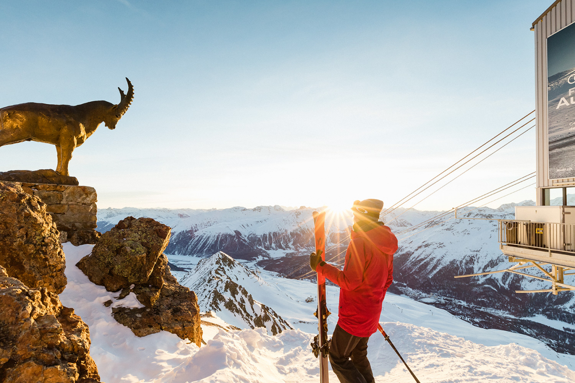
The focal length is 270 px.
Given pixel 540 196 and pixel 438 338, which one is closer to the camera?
pixel 438 338

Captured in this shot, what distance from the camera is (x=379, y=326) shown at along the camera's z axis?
15.0 feet

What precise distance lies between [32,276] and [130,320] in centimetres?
229

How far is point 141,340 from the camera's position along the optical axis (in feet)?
19.1

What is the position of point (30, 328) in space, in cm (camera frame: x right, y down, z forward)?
(-276, 147, 288)

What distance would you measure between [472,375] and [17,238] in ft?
35.6

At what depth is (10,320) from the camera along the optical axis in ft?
9.20

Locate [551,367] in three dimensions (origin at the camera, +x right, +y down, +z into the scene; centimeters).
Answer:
(779, 521, 791)

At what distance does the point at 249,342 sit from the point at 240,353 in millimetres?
1946

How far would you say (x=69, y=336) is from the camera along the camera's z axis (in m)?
3.34

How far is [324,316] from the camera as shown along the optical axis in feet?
15.2

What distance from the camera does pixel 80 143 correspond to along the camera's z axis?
8.77m

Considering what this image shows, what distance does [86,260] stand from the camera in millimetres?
7062

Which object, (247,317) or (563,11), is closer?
(563,11)

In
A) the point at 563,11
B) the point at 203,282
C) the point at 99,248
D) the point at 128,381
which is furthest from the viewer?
the point at 203,282

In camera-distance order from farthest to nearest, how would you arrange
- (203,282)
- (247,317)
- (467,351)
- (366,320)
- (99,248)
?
(203,282), (247,317), (467,351), (99,248), (366,320)

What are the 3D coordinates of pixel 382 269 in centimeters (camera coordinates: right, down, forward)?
(132, 108, 373)

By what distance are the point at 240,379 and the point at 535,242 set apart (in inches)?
471

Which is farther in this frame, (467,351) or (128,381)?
(467,351)

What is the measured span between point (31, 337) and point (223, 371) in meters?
3.45

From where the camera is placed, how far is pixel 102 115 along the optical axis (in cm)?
901

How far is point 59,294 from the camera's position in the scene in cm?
593

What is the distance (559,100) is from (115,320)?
663 inches
